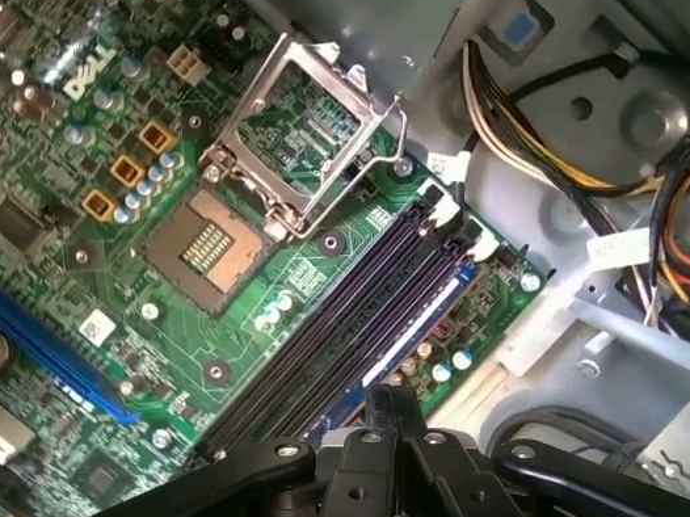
| distance from camera to the blue-and-white strip at x=440, y=312 (cm) | 19.3 |
| distance from camera to point x=630, y=324 (cm) | 17.2 |
| distance from camera to point x=644, y=41 (cm) | 21.7 |
| distance from camera to point x=581, y=159 (cm) | 22.2 |
